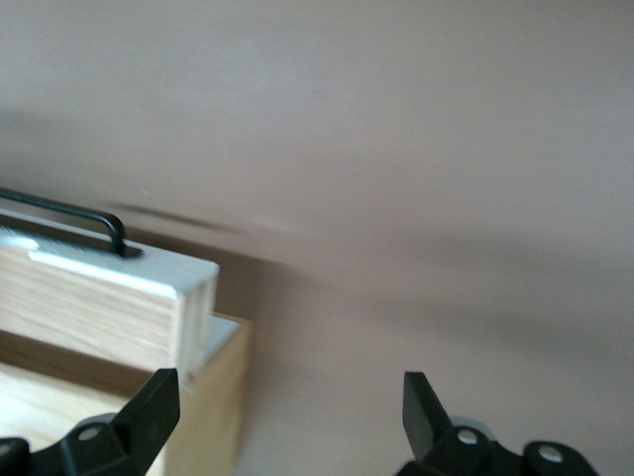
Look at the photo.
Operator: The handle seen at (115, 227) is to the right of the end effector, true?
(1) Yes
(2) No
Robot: (2) No
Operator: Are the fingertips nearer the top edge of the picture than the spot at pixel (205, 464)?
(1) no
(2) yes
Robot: (2) yes
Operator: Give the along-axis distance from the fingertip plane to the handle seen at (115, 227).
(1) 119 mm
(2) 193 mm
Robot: (2) 193 mm
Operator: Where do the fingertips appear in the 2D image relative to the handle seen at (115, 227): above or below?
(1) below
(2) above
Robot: (1) below
